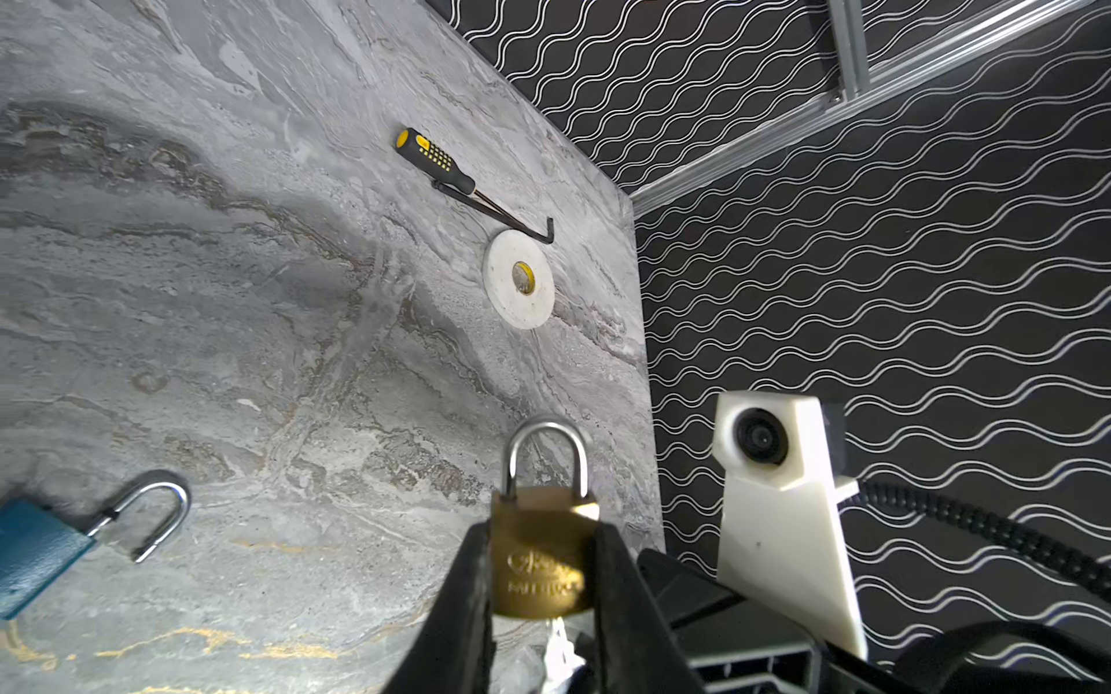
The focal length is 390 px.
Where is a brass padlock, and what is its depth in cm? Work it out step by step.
Pixel: (541, 519)
Edges: (490, 517), (598, 517)
Apparent span = 598 - 490 = 108 px
True span ≈ 2.4 cm
Distance = focal length * true span / apparent span = 390 * 2.4 / 108 = 8.7 cm
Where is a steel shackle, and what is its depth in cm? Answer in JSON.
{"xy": [156, 480], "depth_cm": 21.7}
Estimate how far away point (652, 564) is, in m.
0.168
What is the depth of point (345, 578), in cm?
28.2
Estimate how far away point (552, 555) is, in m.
0.081
